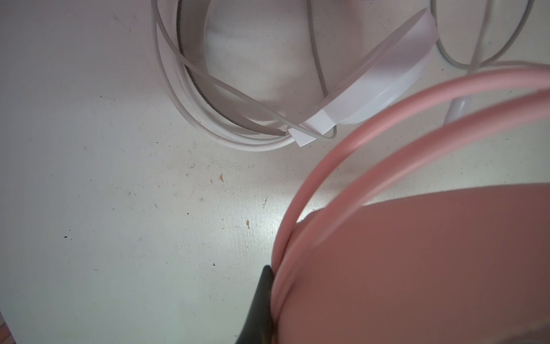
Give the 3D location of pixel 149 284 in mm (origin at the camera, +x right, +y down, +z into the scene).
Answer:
(-165, 142, 251)

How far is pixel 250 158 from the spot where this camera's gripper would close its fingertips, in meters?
0.149

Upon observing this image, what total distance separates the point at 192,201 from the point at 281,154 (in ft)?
0.393

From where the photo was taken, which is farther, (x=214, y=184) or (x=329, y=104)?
(x=214, y=184)

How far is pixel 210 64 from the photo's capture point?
0.202 m

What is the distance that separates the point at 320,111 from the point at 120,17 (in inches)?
8.40

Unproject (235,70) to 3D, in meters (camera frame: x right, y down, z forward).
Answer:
(-0.043, -0.098, 0.205)

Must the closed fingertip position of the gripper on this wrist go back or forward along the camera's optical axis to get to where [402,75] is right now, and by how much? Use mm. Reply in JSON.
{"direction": "forward", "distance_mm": 29}

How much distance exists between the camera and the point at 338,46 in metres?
0.208

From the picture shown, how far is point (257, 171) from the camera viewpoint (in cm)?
23.0

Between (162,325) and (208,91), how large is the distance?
300 mm

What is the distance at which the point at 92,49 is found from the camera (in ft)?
0.629

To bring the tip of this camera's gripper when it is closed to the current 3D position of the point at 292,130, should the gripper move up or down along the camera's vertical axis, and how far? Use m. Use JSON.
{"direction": "up", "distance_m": 0.082}

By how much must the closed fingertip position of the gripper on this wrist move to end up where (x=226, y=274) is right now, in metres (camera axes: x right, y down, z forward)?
(-0.065, 0.080, 0.162)

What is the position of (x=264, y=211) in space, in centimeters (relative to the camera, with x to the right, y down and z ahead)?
(-1.5, 5.0, 24.1)

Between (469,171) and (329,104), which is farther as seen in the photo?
(469,171)

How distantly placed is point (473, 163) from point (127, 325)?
0.505 metres

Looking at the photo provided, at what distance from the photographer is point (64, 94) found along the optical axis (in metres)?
0.198

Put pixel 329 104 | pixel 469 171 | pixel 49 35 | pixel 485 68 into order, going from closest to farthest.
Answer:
pixel 329 104, pixel 49 35, pixel 485 68, pixel 469 171

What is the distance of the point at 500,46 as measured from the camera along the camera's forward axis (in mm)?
221

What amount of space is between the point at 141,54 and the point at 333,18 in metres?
0.202

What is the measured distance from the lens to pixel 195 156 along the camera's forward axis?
0.221m

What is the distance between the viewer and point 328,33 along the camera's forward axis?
0.205 metres

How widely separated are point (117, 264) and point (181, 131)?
0.180 m

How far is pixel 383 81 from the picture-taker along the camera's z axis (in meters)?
0.126

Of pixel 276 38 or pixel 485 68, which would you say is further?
pixel 485 68

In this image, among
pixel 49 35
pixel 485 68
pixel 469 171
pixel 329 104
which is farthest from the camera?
pixel 469 171
